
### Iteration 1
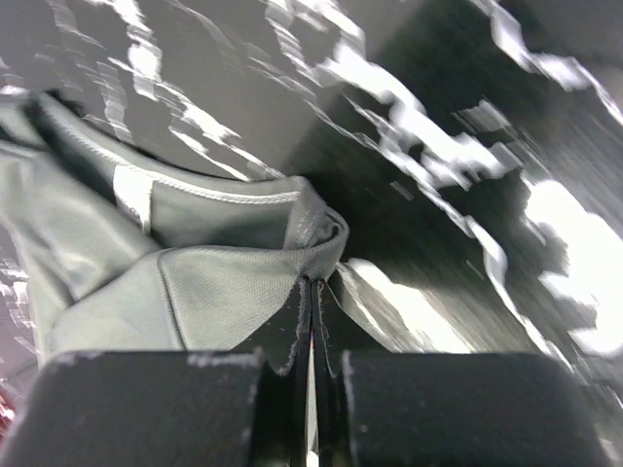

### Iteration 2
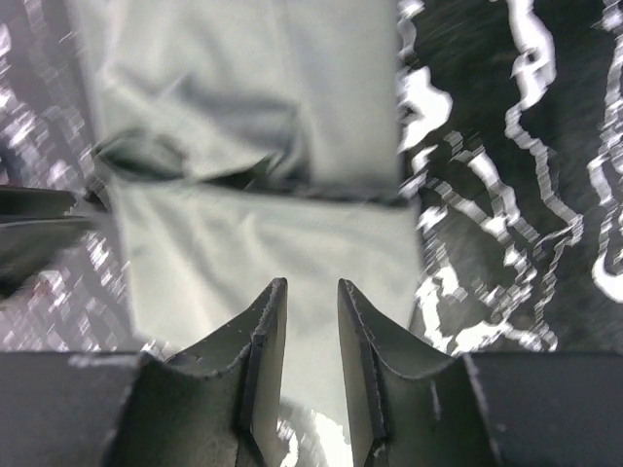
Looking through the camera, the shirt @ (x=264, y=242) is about 26.5 cm away.
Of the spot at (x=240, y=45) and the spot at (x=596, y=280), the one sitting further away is the spot at (x=240, y=45).
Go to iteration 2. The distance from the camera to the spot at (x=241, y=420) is 6.2 cm.
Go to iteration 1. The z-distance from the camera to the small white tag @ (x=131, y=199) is 19.1 cm.
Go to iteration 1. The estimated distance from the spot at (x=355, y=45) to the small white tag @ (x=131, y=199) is 13.2 cm.
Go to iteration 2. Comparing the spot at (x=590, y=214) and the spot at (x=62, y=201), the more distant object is the spot at (x=62, y=201).
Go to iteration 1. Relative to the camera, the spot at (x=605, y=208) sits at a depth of 11.3 cm.
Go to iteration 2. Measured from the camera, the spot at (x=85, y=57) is 27.8 cm away.
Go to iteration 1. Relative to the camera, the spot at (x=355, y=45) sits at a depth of 12.6 cm.
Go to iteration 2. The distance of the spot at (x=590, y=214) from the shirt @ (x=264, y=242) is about 18.9 cm.
